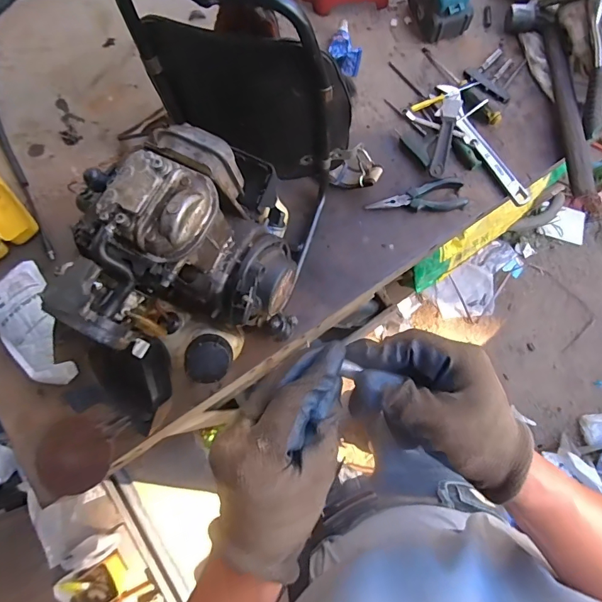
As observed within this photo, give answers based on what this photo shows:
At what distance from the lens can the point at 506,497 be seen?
0.27 m

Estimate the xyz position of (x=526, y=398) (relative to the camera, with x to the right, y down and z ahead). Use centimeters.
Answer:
(76.6, 32.6, 134.9)

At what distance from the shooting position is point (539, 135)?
652 mm

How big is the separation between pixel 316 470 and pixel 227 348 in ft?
0.62

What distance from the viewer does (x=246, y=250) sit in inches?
16.43

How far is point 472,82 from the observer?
0.66 meters

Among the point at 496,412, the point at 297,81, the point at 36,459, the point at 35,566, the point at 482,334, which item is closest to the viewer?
the point at 496,412

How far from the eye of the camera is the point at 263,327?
21.81 inches

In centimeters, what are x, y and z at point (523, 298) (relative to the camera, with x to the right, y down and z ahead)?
(79.7, -1.1, 140.5)

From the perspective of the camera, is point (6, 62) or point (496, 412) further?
point (6, 62)

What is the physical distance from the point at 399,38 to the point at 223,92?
0.42 meters

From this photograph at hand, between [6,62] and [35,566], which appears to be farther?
[35,566]

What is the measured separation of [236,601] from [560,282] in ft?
5.06

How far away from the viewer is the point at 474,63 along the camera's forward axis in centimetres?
68.4

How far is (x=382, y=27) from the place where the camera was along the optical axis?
71.5 cm

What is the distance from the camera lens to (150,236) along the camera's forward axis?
33.2 centimetres

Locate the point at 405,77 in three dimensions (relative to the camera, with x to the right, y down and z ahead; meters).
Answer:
(0.185, -0.393, 0.688)

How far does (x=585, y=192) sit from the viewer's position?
602 mm

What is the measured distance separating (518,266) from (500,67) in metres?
0.91

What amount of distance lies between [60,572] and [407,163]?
4.161 ft

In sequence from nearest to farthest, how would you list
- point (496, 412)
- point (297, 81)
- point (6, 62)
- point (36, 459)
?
point (496, 412) < point (297, 81) < point (36, 459) < point (6, 62)

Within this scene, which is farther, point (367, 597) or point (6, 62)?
point (6, 62)

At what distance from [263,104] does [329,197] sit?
0.19 meters
